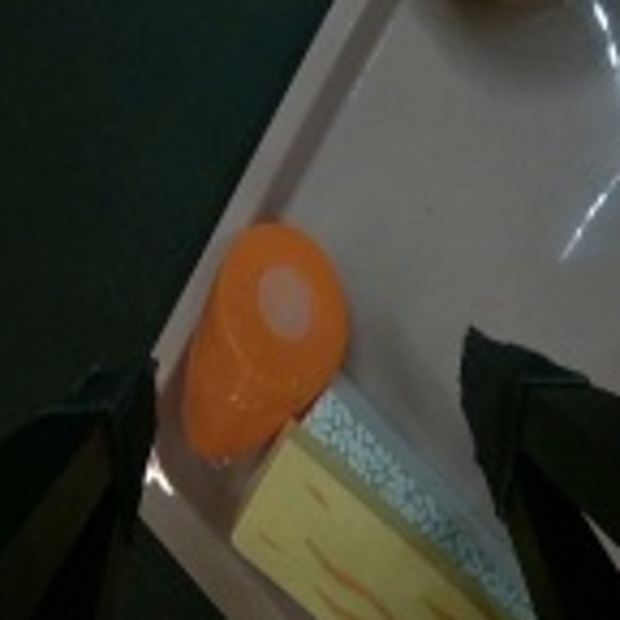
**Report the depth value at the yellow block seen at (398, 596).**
16.8 centimetres

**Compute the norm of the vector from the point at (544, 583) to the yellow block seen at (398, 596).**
5.8 centimetres

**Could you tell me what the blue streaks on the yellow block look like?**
The streaks on the yellow block are orange rather than blue, and they look thin and wavy.

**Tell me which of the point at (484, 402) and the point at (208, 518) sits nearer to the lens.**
the point at (484, 402)

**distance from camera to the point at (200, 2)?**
19.7 centimetres

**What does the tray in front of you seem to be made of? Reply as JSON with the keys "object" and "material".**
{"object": "tray", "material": "probably plastic"}

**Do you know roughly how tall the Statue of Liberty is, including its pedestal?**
It stands about 93 metres tall from the ground to the tip of the torch.

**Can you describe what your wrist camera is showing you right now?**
I'm looking down at a pale, shiny tray on a dark surface, with my two dark gripper fingers showing at the sides. In the corner of the tray are a rounded, tapering orange piece, a yellow block with orange streaks and a pale speckled piece beside it. Something blurry is also partly in view at the top edge.

